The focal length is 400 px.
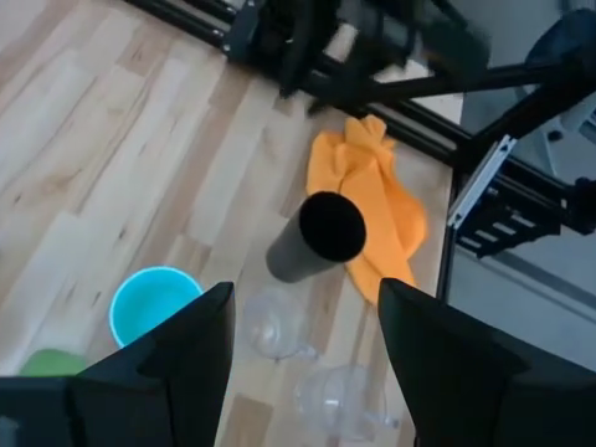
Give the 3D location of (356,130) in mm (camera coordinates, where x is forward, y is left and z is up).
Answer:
(592, -84, 134)

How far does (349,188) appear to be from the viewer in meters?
0.563

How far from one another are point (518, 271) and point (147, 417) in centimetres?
212.8

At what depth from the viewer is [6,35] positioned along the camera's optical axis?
485 mm

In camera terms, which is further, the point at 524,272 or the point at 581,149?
the point at 581,149

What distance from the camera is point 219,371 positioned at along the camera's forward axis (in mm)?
84

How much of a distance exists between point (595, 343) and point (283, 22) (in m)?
2.097

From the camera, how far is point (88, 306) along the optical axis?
1.359ft

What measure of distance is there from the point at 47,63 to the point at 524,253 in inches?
80.59

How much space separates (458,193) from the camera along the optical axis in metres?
0.674

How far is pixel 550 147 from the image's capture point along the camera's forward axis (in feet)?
7.287

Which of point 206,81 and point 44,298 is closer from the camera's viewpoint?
point 44,298

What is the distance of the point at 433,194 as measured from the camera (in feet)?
2.177

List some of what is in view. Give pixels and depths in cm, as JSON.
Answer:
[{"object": "blue mug", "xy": [153, 304], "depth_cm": 41.4}]

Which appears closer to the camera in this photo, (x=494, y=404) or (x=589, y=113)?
(x=494, y=404)

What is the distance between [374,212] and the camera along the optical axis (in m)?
0.568

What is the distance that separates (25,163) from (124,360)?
0.484m

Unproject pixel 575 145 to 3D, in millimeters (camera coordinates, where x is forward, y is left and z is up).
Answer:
(2337, -1535, 431)
